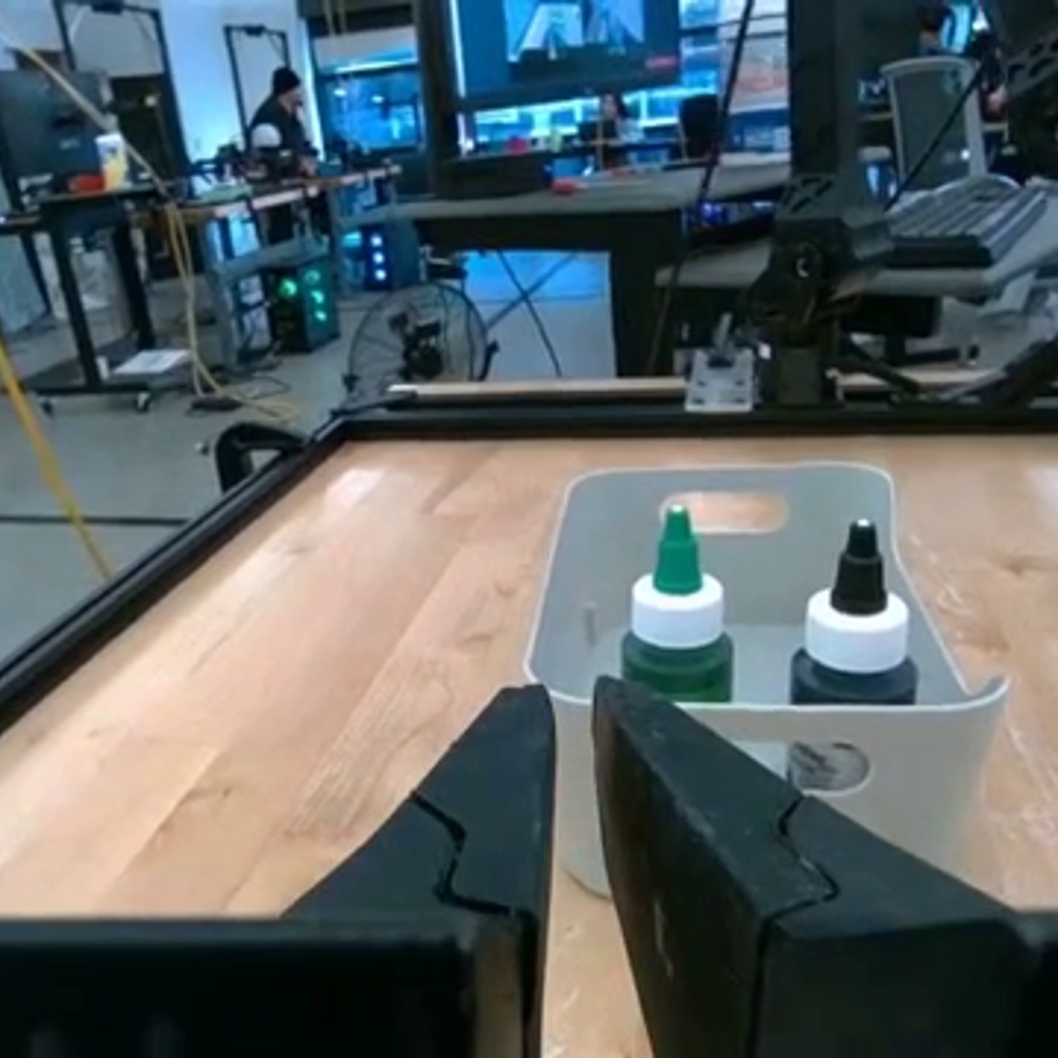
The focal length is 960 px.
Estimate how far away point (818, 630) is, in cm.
27.2
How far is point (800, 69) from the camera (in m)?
0.635
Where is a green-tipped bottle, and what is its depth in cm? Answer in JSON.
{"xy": [680, 650], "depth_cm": 28.7}
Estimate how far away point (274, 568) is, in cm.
58.5
